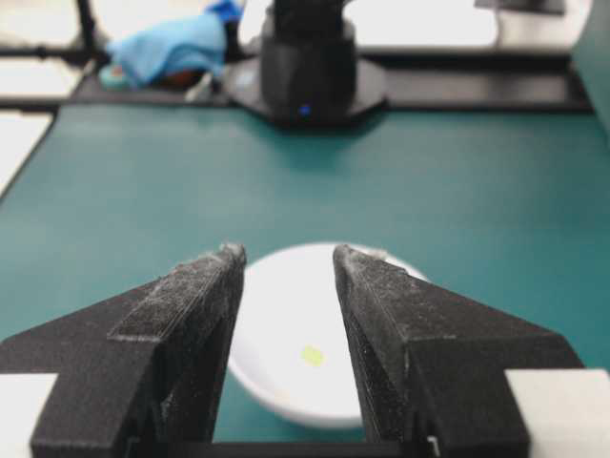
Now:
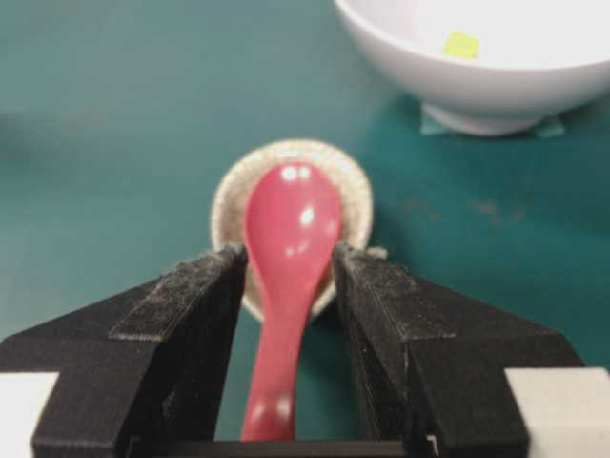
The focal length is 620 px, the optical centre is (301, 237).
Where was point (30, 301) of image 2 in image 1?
out of view
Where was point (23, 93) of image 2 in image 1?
out of view
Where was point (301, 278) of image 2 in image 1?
out of view
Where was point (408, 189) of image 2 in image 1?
out of view
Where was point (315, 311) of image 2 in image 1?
out of view
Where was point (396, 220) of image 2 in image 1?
out of view
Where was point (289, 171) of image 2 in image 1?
out of view
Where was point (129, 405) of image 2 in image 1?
on the gripper
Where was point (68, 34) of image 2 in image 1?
[23, 315]
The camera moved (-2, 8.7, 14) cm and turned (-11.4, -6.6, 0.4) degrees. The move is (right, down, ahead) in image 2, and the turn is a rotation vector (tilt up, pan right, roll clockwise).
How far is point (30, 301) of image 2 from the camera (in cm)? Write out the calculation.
In image 1: out of view, so can't triangulate
Estimated depth: about 25.3 cm
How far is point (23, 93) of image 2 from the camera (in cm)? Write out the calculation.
In image 1: out of view, so can't triangulate
Estimated depth: about 34.8 cm
